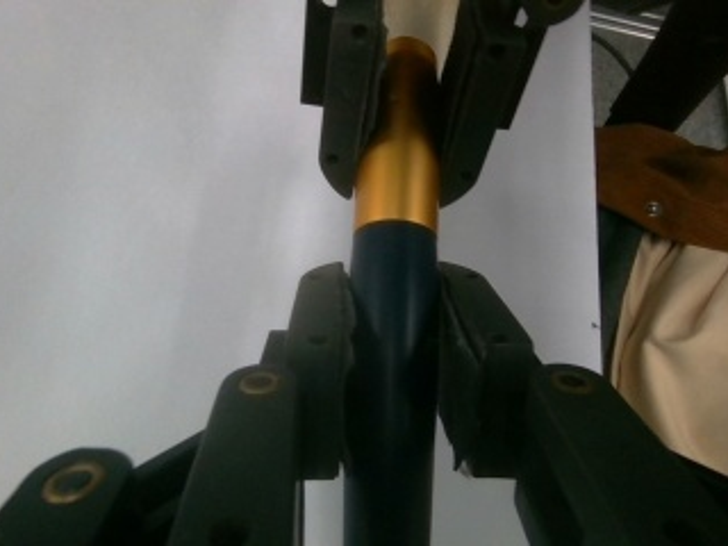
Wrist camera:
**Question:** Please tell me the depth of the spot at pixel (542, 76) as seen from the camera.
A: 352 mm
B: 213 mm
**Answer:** B: 213 mm

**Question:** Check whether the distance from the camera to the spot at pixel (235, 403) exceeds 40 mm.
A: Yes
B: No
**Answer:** A: Yes

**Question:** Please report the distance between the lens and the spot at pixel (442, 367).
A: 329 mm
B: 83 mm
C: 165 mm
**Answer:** B: 83 mm

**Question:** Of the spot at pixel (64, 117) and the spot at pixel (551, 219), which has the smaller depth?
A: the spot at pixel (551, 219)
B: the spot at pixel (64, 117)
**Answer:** B: the spot at pixel (64, 117)

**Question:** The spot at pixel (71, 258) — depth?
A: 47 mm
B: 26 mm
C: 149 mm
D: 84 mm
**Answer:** C: 149 mm

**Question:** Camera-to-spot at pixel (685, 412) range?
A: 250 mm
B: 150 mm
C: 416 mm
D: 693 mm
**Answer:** A: 250 mm

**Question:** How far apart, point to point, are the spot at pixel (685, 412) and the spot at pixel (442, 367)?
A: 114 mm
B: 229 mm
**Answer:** B: 229 mm

